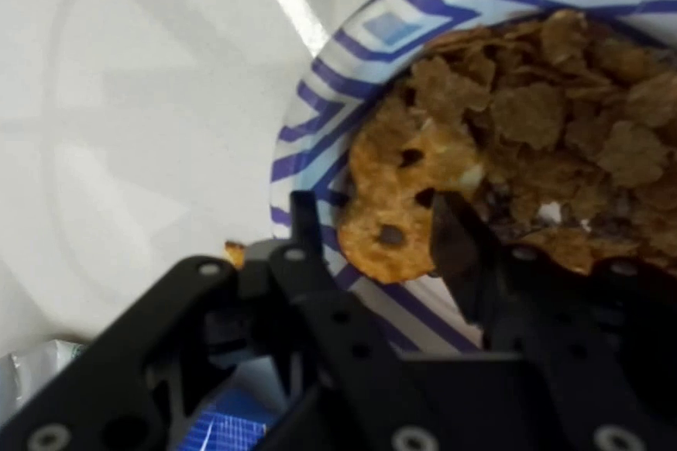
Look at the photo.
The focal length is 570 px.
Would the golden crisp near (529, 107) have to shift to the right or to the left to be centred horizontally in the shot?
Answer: Left.
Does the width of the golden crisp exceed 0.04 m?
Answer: No.
